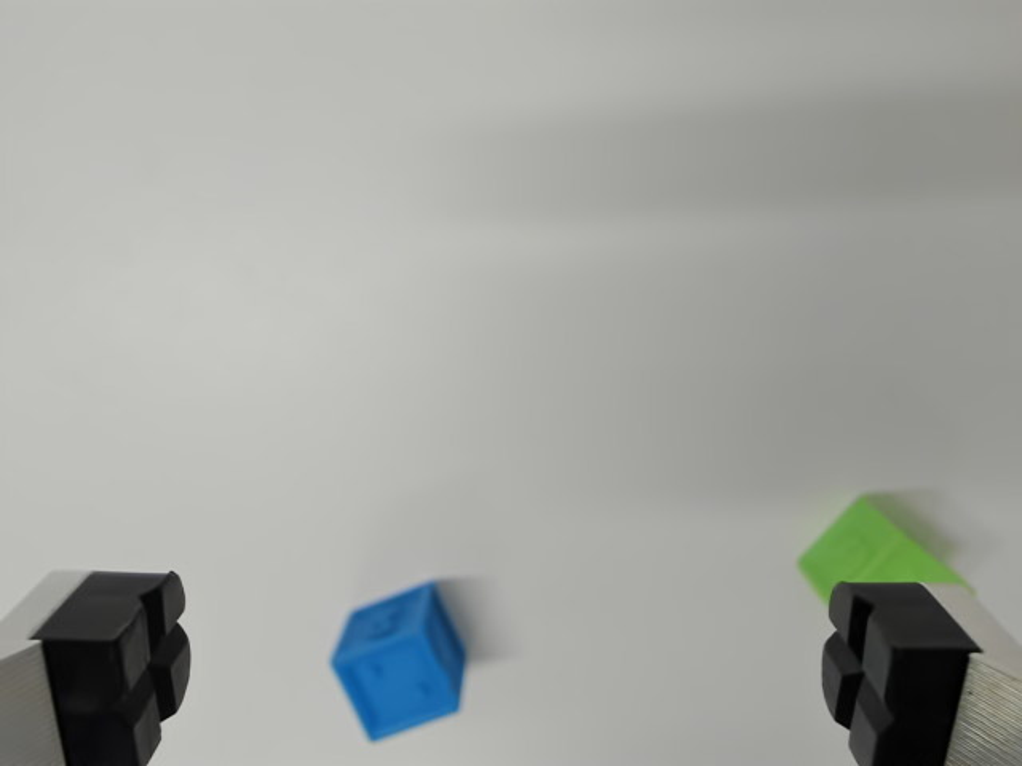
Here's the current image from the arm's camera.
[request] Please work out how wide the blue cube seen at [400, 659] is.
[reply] 0.070 m
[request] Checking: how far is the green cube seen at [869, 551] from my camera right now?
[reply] 0.410 m
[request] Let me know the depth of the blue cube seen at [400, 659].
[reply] 0.433 m
